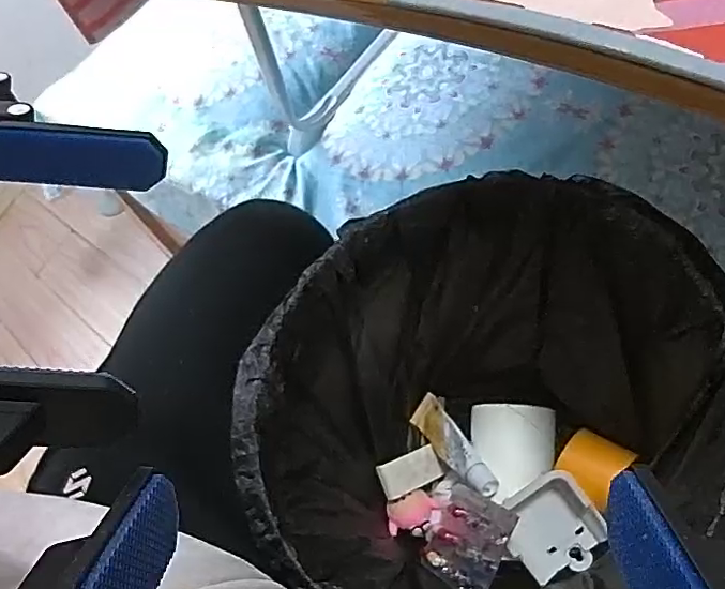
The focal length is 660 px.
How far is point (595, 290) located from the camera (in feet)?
1.07

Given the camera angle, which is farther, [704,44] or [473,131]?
[473,131]

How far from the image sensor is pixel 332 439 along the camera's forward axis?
37.3 cm

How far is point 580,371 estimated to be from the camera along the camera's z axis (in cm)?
37.2

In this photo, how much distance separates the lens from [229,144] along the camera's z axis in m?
0.66

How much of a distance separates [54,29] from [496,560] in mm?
1552

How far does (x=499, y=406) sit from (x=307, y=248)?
178mm

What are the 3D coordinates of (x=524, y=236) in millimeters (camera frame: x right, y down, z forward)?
(84, -31, 335)

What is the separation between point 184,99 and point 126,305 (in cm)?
61.7

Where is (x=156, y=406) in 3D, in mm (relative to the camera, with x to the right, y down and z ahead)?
(-124, 66, 378)

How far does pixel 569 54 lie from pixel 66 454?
0.35 m

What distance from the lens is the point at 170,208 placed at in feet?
2.53

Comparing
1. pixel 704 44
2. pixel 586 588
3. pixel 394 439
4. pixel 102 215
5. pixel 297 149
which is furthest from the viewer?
pixel 102 215

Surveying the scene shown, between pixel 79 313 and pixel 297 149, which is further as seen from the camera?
pixel 79 313

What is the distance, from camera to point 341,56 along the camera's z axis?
0.67m

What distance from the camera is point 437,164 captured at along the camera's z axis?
542mm

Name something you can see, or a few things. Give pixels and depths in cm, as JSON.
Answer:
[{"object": "collected trash", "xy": [492, 482], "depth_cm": 38.1}, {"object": "black-lined bin", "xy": [513, 300], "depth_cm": 37.1}]

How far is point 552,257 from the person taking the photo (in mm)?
336
